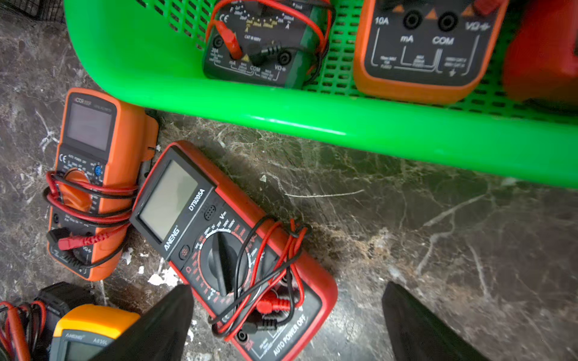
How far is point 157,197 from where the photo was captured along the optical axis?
18.4 cm

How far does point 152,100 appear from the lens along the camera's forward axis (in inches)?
3.99

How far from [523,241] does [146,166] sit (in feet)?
1.074

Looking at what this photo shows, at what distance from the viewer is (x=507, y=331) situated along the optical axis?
0.138 metres

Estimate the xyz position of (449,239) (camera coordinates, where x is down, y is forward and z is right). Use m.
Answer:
(0.040, 0.148, 0.120)

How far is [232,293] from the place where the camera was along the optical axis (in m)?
0.159

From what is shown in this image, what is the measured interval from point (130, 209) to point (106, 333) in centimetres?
11.2

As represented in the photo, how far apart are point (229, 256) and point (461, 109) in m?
0.198

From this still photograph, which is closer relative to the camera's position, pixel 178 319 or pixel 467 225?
pixel 178 319

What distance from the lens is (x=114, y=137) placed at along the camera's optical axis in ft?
0.599

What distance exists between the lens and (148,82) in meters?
0.102

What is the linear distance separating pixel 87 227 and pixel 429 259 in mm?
302

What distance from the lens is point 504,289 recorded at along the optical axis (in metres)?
0.139

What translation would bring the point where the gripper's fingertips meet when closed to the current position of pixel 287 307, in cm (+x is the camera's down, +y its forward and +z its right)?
(2.9, 4.2, 0.0)

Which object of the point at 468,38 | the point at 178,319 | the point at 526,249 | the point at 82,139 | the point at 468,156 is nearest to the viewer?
the point at 468,156

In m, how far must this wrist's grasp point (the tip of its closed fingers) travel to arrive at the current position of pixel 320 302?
0.053

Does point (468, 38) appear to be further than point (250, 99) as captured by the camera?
Yes

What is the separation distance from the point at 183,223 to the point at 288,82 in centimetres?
13.8

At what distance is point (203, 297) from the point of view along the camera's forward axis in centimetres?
16.7

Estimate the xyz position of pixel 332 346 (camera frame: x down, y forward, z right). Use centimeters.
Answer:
(13.0, 17.0, 3.9)

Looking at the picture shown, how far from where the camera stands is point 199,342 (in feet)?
0.676

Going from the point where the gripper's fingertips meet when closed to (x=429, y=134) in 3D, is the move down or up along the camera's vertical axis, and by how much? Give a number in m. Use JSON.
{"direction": "up", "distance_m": 0.065}

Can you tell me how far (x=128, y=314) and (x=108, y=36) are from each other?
0.797 ft

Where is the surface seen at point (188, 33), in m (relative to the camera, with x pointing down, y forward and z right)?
(-0.112, 0.163, -0.079)

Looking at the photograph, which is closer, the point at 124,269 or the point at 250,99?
the point at 250,99

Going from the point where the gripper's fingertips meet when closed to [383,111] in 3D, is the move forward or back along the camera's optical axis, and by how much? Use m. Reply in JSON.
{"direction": "back", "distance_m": 0.022}

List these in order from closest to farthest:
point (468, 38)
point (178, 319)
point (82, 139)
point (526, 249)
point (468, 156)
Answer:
1. point (468, 156)
2. point (178, 319)
3. point (468, 38)
4. point (526, 249)
5. point (82, 139)
